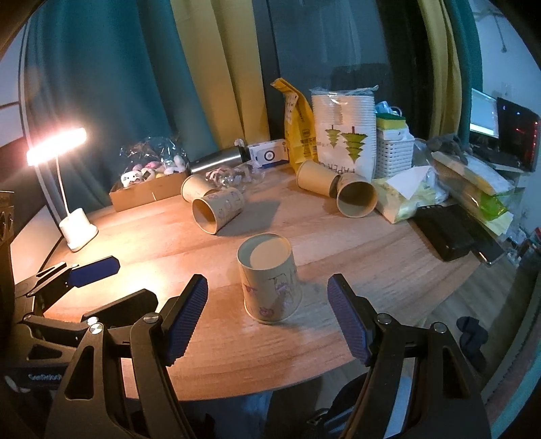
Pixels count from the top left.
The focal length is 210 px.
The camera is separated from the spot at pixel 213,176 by 0.49 metres.
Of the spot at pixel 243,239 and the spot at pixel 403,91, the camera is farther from the spot at pixel 403,91.
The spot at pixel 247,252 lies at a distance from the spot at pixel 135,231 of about 0.36 metres.
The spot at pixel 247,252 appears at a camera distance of 0.21 metres.
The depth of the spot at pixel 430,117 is 0.71 metres.
